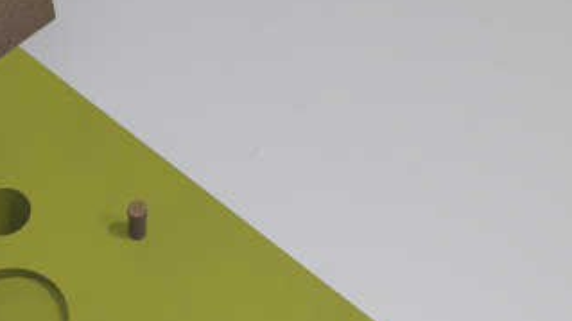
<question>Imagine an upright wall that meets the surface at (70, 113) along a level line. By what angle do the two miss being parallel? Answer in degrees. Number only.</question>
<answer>90</answer>
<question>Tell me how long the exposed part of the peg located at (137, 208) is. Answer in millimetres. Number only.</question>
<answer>15</answer>
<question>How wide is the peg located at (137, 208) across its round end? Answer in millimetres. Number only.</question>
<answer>5</answer>
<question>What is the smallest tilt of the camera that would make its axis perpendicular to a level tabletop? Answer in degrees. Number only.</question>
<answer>33</answer>
